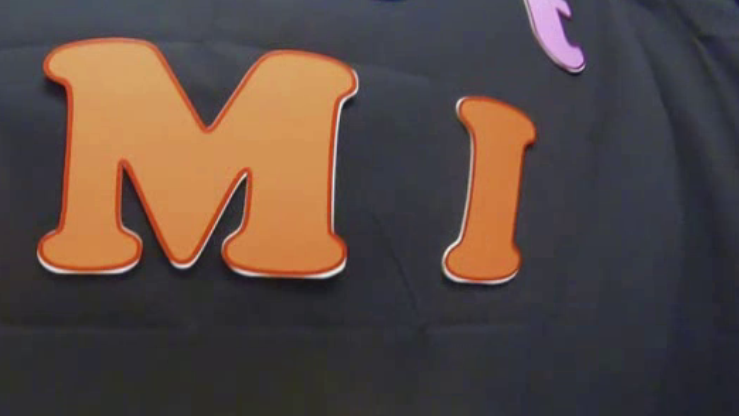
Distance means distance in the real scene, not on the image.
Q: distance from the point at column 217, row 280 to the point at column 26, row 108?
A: The segment joining the point at column 217, row 280 and the point at column 26, row 108 has a length of 13.5 in.
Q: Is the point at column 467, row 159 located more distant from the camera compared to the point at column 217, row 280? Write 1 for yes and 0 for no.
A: 1
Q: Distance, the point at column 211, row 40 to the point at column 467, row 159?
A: Taking depth into account, the point at column 211, row 40 and the point at column 467, row 159 are 15.5 in apart.
